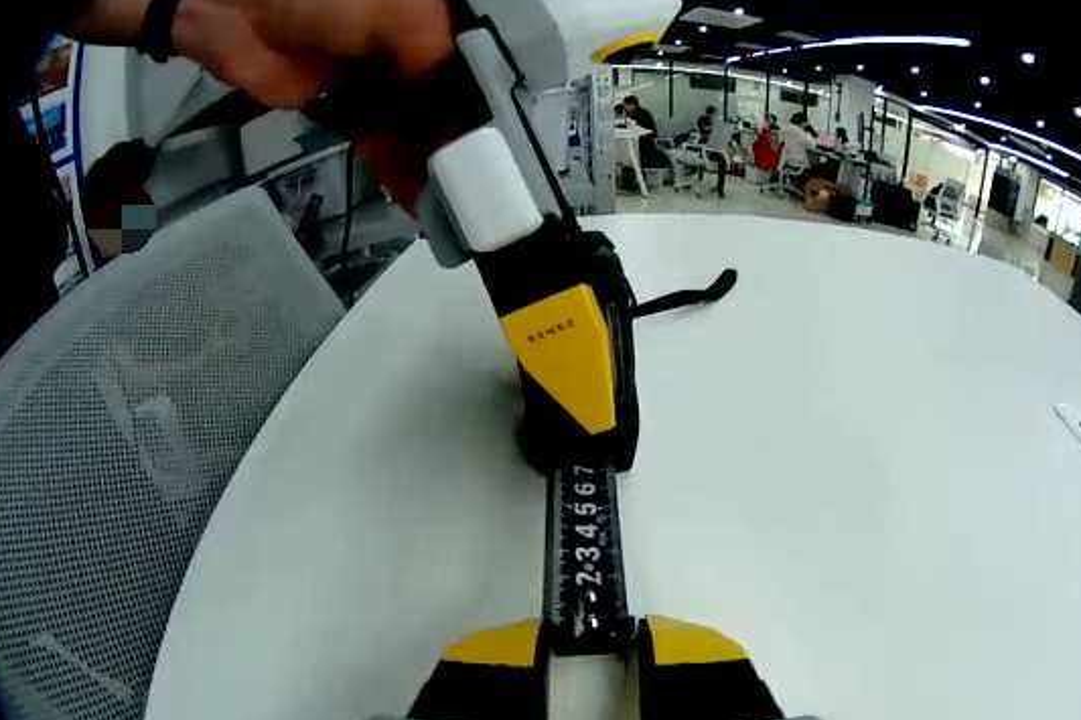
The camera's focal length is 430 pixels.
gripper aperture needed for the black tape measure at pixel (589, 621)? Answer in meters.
0.023 meters.
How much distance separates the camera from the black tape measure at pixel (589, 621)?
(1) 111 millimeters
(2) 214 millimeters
1
